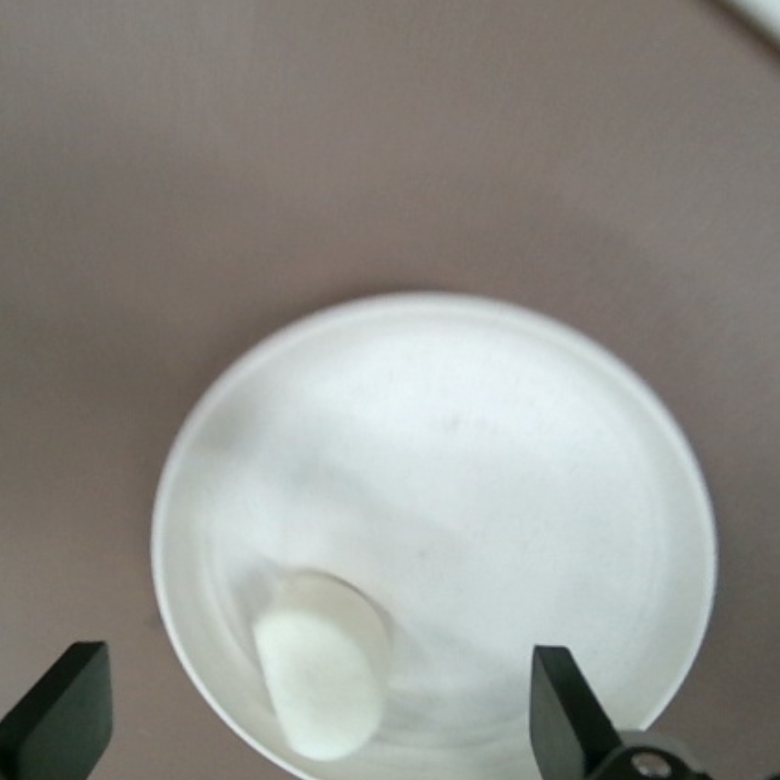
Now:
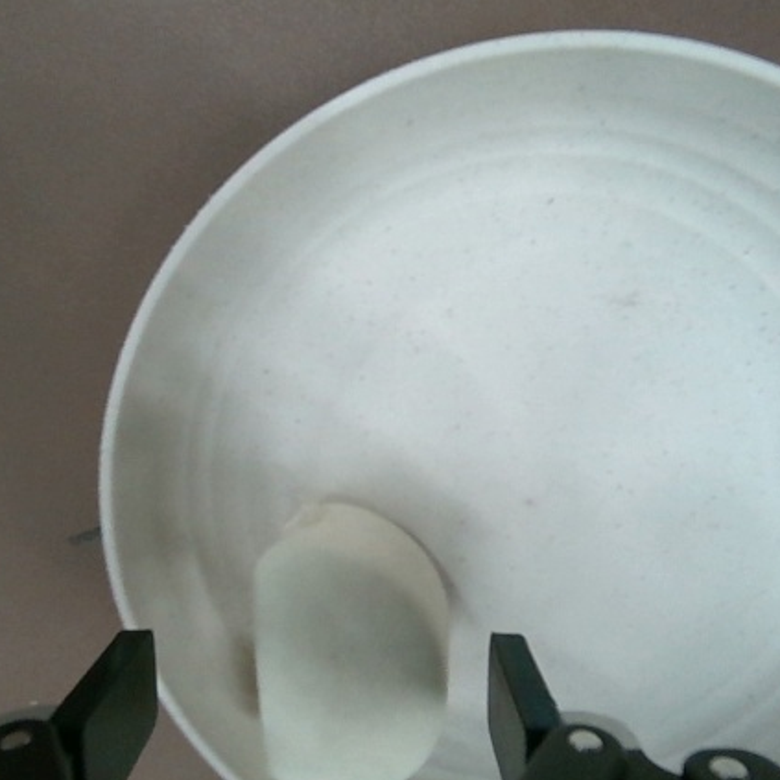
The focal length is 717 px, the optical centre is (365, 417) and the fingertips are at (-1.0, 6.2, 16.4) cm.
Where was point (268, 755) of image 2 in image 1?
[285, 736]
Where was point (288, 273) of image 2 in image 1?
[245, 442]
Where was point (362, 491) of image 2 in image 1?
[318, 564]
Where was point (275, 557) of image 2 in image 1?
[270, 619]
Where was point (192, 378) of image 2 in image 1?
[200, 517]
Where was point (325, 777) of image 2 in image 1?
[319, 744]
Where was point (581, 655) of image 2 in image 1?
[479, 643]
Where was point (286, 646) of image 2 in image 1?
[283, 672]
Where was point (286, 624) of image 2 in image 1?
[281, 659]
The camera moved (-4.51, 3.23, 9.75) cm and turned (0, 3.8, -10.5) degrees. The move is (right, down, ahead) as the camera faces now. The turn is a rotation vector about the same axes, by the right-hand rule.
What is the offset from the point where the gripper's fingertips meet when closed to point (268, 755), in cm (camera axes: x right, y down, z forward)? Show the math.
Match in image 1: (285, 736)
Lens distortion: small
Corrected for the turn = (285, 736) rotated by (0, -3.8, 10.5) degrees = (179, 715)
Disparity in x = 179 − 268 = -89 px
Pixels from centre = 179 − 365 = -186 px
Depth = (focal length × move right − pixels from centre × move ahead) / disparity = (717 × (-4.51) − (-186) × 9.75) / (-89) = (-3233.67 − (-1813.5)) / (-89) = -1420.17 / (-89) = 16.0 cm
Right of the camera = (x − centre x) × depth / focal length = (268 − 365) × 16.0 / 717 = -2.2 cm
Down from the camera = (y − centre y) × depth / focal length = (755 − 417) × 16.0 / 717 = 7.5 cm
Offset = (right, down, depth) − fingertips = (-2.2, 7.5, 16.0) − (-1.0, 6.2, 16.4) = (-1.2, 1.3, -0.4) cm
Between the fingers? maybe
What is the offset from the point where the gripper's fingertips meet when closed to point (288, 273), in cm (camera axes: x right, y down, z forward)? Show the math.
Match in image 1: (245, 442)
Lens distortion: small
Corrected for the turn = (245, 442) rotated by (0, -3.8, 10.5) degrees = (193, 415)
Disparity in y = 415 − 273 = 142 px
Pixels from centre = 415 − 417 = -2 px
Depth = (focal length × move down − pixels from centre × move ahead) / disparity = (717 × 3.23 − (-2) × 9.75) / 142 = (2315.91 − (-19.5)) / 142 = 2335.41 / 142 = 16.4 cm
Right of the camera = (x − centre x) × depth / focal length = (288 − 365) × 16.4 / 717 = -1.8 cm
Down from the camera = (y − centre y) × depth / focal length = (273 − 417) × 16.4 / 717 = -3.3 cm
Offset = (right, down, depth) − fingertips = (-1.8, -3.3, 16.4) − (-1.0, 6.2, 16.4) = (-0.8, -9.5, 0.0) cm
Between the fingers? no
